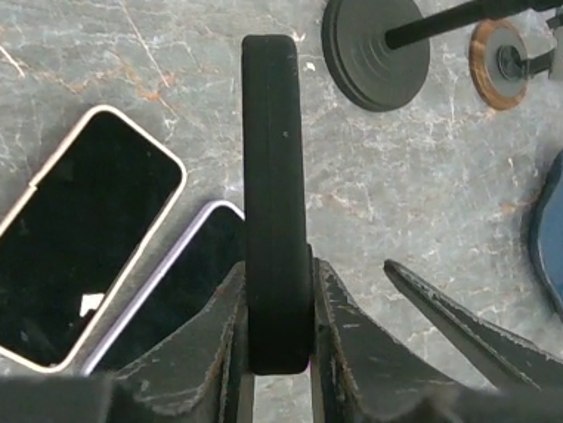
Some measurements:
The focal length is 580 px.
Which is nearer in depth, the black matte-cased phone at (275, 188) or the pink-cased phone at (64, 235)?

the black matte-cased phone

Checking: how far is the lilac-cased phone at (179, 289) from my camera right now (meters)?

about 0.375 meters

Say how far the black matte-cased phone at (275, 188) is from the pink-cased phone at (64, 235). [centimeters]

about 25.5 centimeters

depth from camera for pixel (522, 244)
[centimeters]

about 60.5 centimeters

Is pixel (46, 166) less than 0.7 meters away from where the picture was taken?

yes

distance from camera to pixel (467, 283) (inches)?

about 21.9 inches

